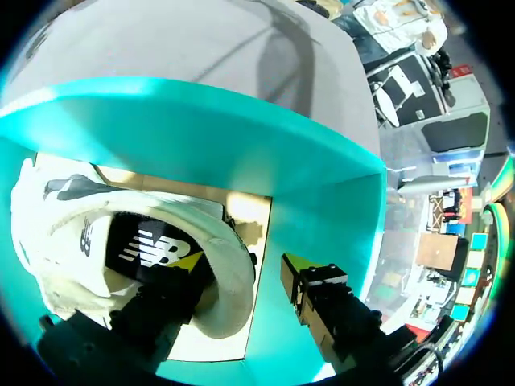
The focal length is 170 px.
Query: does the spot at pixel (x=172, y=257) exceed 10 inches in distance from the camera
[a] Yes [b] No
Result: b
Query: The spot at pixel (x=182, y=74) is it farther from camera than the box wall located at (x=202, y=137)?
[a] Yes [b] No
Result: a
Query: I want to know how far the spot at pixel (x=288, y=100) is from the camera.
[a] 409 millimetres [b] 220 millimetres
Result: b
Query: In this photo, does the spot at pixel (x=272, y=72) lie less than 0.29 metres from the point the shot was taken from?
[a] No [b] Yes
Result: b
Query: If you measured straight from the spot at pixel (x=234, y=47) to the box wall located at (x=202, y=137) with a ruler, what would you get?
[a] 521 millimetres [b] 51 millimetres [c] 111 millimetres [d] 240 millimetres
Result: d
